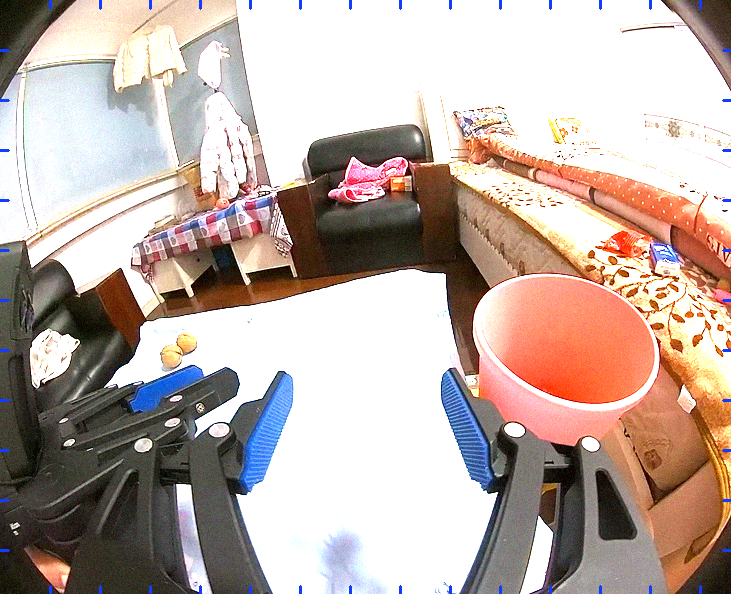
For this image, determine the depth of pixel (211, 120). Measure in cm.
135.2 cm or so.
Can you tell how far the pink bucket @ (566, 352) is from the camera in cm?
Close to 33.5 cm.
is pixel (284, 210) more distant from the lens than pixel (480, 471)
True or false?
True
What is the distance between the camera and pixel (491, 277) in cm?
It's about 101.9 cm away.
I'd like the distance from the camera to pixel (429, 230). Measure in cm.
Its depth is about 139.8 cm.
